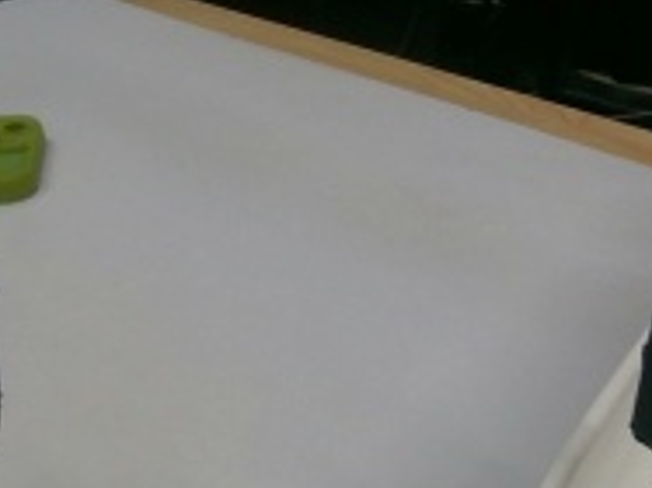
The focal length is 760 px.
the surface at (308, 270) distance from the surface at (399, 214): 67mm
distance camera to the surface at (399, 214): 374mm
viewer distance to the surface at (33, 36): 550mm
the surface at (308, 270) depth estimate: 329mm
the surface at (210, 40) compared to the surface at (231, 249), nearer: the surface at (231, 249)
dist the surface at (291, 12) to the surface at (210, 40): 1142mm
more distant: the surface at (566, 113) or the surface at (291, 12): the surface at (291, 12)
